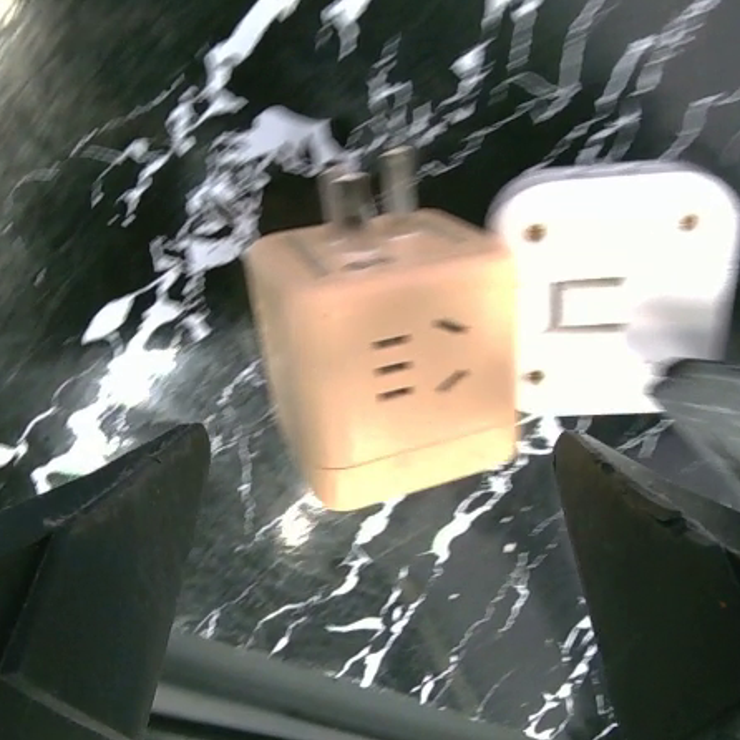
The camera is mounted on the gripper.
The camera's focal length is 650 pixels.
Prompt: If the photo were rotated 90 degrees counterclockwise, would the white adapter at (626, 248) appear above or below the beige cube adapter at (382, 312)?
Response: Above

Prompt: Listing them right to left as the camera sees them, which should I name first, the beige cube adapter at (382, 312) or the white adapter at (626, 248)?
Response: The white adapter

